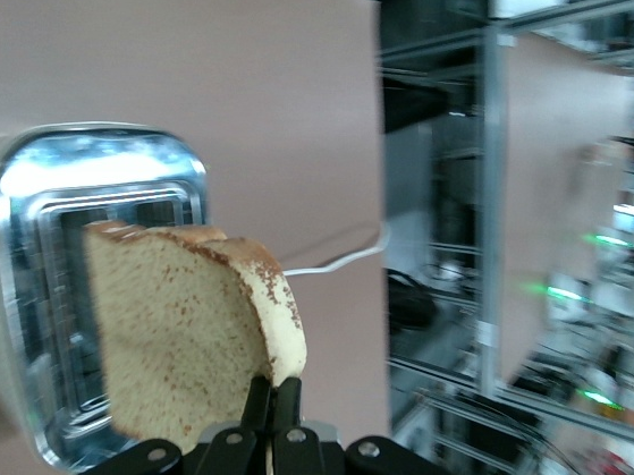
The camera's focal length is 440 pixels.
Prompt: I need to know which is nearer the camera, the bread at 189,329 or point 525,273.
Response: The bread at 189,329

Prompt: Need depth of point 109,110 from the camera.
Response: 46.5 cm

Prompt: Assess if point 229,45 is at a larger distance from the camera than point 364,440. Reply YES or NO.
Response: YES

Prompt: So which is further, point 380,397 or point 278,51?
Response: Point 380,397

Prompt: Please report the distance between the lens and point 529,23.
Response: 131.5 cm

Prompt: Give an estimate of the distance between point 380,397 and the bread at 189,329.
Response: 83.3 cm

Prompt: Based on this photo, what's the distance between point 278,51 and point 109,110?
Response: 27.5 cm

